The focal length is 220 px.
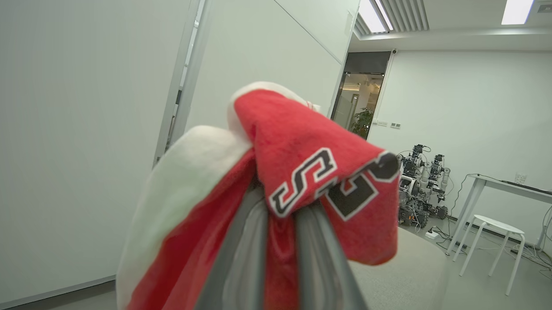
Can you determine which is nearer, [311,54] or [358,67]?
[311,54]

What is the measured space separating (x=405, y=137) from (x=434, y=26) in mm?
1962

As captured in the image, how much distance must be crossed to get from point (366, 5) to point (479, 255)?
3865 millimetres

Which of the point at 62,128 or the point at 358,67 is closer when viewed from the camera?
the point at 62,128

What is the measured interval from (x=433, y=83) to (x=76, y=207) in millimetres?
4921

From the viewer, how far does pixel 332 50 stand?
1371 millimetres

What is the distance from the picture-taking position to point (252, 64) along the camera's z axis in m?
0.922

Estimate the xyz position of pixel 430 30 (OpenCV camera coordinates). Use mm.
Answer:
(2672, -2143, 3589)

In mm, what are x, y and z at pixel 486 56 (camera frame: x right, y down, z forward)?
(3461, -1611, 3367)

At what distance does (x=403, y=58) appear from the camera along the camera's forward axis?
4226 mm

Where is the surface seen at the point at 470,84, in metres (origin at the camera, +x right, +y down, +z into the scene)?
(3.235, -1.166, 3.474)

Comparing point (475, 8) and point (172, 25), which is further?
point (475, 8)

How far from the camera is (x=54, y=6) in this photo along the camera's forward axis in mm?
445

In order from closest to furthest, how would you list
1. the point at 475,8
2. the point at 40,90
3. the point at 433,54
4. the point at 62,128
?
the point at 40,90
the point at 62,128
the point at 475,8
the point at 433,54

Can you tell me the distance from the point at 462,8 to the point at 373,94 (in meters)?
1.941

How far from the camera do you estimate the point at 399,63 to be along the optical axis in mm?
4257

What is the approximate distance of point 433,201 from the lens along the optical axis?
3.441 metres

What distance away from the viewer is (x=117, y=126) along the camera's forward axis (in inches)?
24.27

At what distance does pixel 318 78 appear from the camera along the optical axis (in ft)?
4.360

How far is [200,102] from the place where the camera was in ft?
2.580

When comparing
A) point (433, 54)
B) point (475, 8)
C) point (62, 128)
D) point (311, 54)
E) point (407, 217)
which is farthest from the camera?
point (433, 54)

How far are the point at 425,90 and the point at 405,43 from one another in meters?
0.985

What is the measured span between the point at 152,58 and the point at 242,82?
0.358m
